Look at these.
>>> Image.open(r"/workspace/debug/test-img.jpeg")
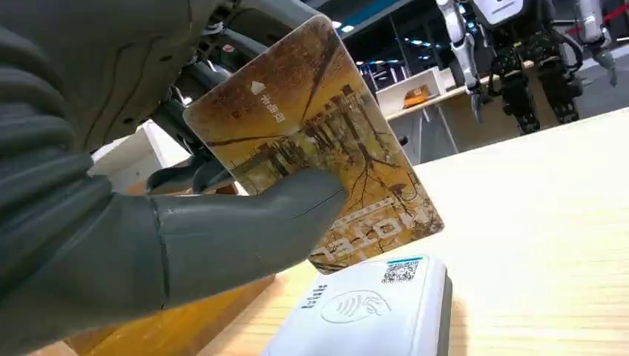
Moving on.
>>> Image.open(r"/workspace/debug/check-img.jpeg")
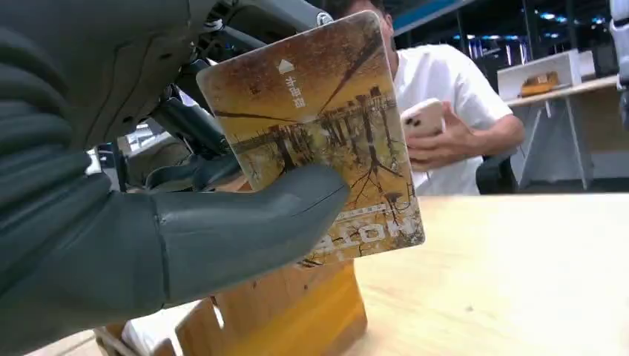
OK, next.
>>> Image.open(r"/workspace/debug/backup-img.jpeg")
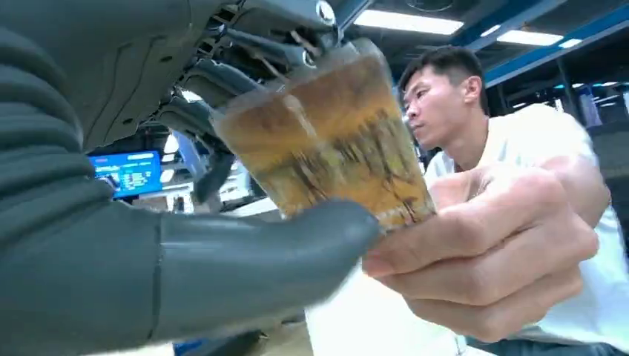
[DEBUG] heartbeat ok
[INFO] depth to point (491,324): 0.13 metres.
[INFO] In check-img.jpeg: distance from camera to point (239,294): 0.18 metres.
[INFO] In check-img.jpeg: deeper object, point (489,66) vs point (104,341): Point (489,66).
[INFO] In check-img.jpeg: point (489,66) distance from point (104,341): 1.30 metres.
